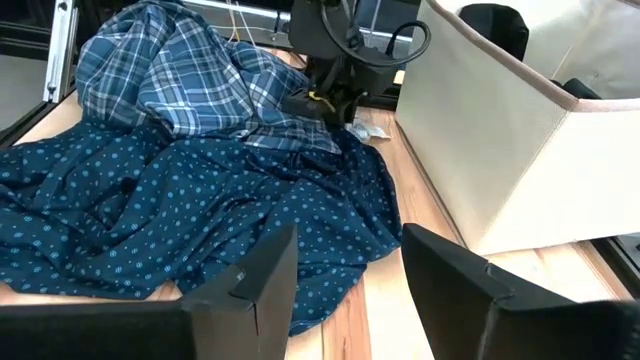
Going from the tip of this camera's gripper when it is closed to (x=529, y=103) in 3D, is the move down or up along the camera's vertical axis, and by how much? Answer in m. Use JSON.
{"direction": "up", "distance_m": 0.081}

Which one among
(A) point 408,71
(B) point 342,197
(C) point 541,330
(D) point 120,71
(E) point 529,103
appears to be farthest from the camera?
(A) point 408,71

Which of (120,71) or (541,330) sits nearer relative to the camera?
(541,330)

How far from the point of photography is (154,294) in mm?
274

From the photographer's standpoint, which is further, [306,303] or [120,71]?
[120,71]

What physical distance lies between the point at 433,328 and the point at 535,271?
0.361 metres

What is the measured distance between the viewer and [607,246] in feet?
1.326

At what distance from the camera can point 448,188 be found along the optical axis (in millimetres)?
401

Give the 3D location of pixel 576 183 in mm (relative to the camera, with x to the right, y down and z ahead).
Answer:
(227, 2, 291)

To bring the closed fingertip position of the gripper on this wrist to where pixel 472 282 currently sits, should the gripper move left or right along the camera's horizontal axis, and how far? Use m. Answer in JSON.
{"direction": "right", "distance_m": 0.020}

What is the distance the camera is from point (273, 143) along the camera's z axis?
1.263 feet

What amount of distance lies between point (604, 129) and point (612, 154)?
0.040 meters

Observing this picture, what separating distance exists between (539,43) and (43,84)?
2.403 ft

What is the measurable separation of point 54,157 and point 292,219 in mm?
229

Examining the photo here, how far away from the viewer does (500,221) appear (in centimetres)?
32.1

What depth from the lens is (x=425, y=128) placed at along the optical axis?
44.4 centimetres

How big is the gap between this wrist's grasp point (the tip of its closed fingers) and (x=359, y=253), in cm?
20.9

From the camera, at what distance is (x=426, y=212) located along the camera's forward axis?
1.335ft

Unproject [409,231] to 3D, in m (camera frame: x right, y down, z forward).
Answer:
(0.025, 0.015, 0.099)

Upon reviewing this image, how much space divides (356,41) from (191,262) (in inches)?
11.12

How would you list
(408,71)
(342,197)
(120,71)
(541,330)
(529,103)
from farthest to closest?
(408,71), (120,71), (342,197), (529,103), (541,330)

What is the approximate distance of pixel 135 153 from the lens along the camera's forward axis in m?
0.308

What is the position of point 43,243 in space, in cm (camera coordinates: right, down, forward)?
(-23.4, 5.1, 26.5)

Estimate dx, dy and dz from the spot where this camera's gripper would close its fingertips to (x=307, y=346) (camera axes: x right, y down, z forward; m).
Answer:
(-0.026, 0.119, 0.158)

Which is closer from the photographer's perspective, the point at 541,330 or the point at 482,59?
the point at 541,330

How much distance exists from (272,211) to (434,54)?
0.914 feet

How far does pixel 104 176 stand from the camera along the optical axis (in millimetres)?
293
